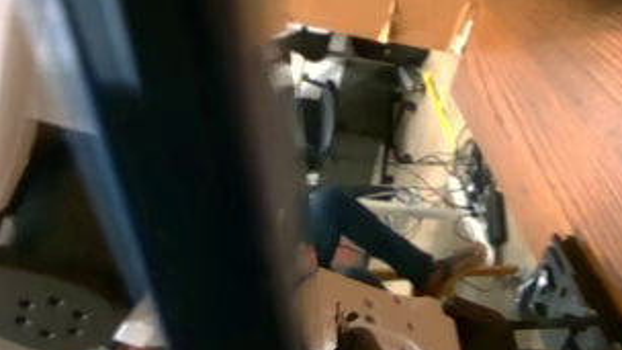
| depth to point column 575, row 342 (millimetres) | 512 |
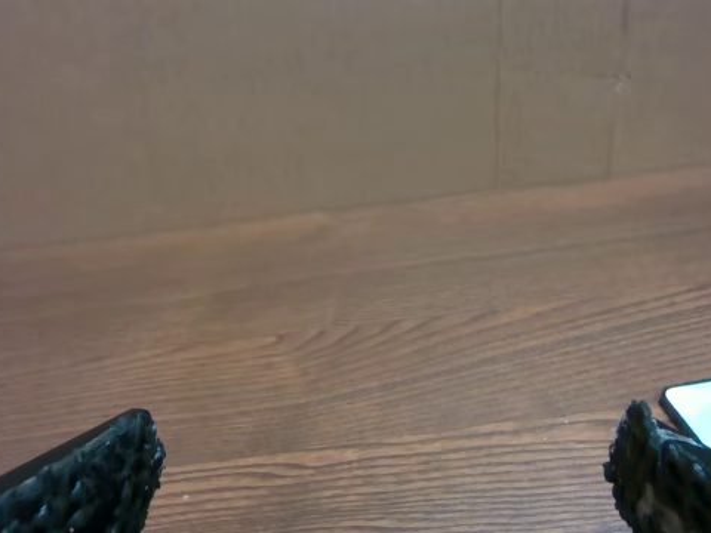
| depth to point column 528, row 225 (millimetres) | 512 |
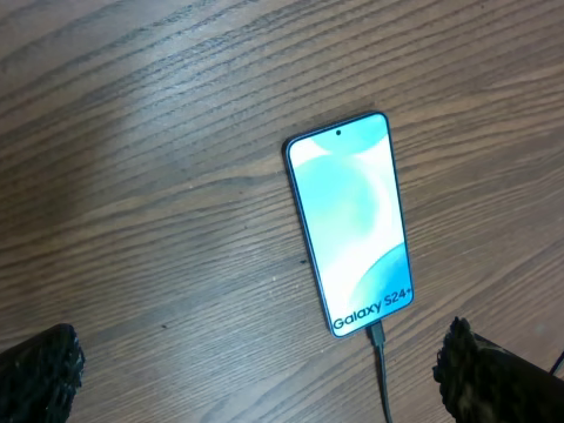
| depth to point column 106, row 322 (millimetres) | 232 |
